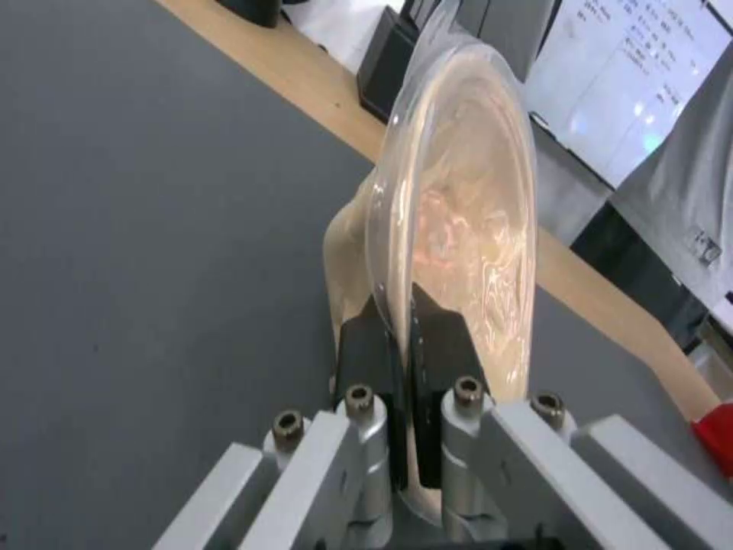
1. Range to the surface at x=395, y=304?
12.5 centimeters from the camera.
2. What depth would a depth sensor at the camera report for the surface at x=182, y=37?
Somewhere near 34.7 centimeters.
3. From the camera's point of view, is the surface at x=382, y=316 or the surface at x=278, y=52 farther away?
The surface at x=278, y=52 lies farther out.
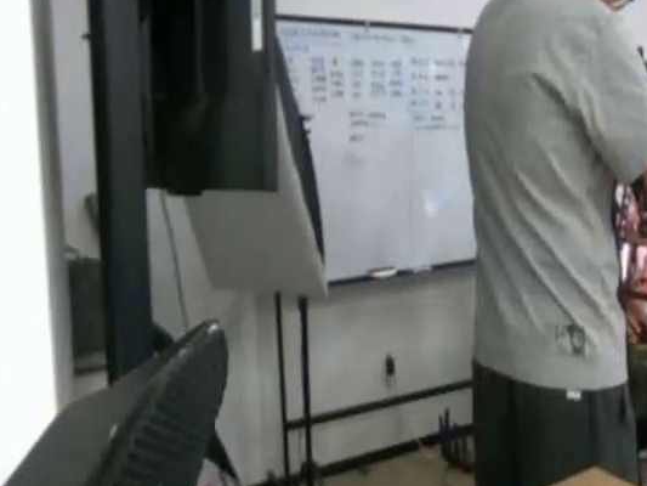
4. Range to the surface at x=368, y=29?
268.2 centimeters from the camera.
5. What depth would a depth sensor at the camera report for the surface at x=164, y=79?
Somewhere near 83.7 centimeters.
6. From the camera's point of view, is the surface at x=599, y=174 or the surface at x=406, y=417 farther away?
The surface at x=406, y=417 lies farther out.
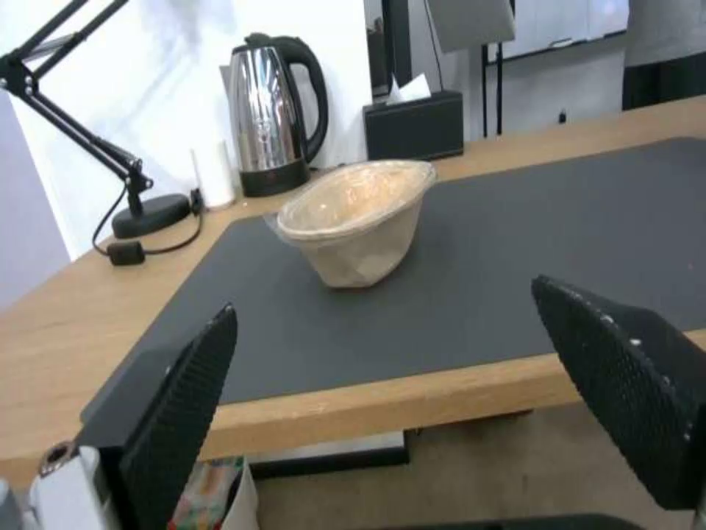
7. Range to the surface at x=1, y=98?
83.9 centimeters from the camera.
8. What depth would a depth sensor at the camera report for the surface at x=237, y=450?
Somewhere near 30.1 centimeters.
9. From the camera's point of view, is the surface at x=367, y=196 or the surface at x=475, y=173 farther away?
The surface at x=475, y=173 lies farther out.
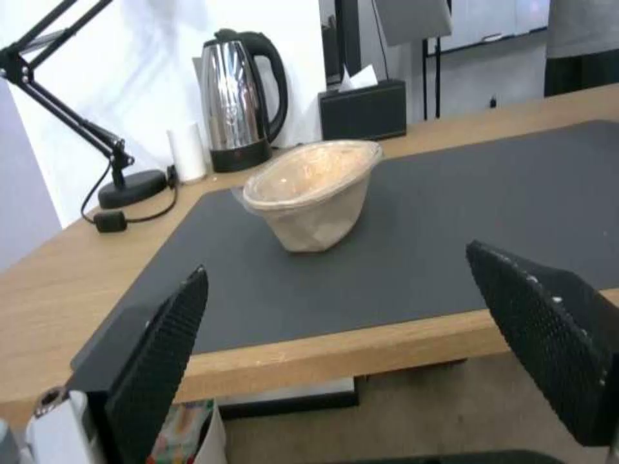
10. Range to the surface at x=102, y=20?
79.9 centimeters from the camera.
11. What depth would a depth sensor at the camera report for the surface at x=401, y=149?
Somewhere near 67.3 centimeters.
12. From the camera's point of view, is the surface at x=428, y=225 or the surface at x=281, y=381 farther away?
The surface at x=428, y=225 lies farther out.
